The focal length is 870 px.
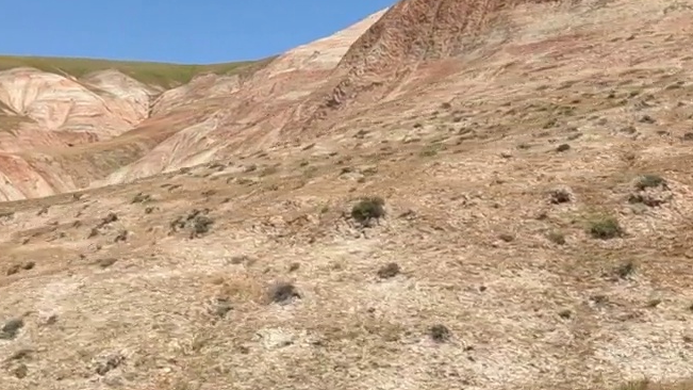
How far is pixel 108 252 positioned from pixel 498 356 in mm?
13348

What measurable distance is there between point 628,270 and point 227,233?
1129 cm

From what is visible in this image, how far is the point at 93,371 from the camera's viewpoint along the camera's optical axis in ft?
59.5

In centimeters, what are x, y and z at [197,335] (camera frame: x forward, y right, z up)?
(1908, -312, -299)

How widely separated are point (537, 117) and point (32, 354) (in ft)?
62.5

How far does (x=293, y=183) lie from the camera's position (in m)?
29.1

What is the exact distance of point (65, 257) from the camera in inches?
1031

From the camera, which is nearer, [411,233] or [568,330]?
[568,330]

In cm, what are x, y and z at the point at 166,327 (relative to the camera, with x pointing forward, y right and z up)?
(1949, -384, -288)

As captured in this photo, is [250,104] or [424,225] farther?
[250,104]

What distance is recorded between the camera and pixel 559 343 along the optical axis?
55.2ft

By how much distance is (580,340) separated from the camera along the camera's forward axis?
659 inches

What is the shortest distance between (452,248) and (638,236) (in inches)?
179

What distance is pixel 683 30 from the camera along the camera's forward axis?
38.2 meters

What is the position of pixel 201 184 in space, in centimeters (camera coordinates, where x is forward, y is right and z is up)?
(3333, -528, 37)

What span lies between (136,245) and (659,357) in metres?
15.6

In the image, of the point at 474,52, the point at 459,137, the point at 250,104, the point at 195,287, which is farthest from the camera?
the point at 250,104

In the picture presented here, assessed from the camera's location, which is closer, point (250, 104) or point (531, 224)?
point (531, 224)

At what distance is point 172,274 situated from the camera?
22.3 meters

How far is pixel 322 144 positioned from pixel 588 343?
20.8m

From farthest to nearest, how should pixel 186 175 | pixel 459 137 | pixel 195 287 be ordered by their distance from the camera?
pixel 186 175 > pixel 459 137 > pixel 195 287

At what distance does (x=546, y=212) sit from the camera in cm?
2215

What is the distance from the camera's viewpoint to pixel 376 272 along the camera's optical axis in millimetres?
20660
